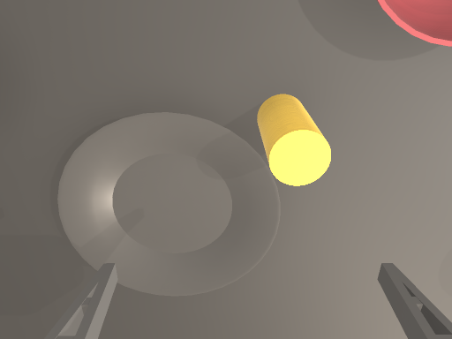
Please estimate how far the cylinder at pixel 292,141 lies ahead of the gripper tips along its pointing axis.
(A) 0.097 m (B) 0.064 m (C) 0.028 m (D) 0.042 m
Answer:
(A) 0.097 m
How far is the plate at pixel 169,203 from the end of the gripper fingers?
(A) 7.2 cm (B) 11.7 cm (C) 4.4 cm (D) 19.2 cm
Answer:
(D) 19.2 cm
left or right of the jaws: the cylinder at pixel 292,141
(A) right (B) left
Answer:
(A) right
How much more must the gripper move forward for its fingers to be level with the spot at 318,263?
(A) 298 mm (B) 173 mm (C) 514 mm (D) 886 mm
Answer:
(B) 173 mm
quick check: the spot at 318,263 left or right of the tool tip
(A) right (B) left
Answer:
(A) right
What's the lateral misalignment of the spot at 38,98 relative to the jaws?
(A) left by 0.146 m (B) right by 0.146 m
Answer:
(A) left by 0.146 m
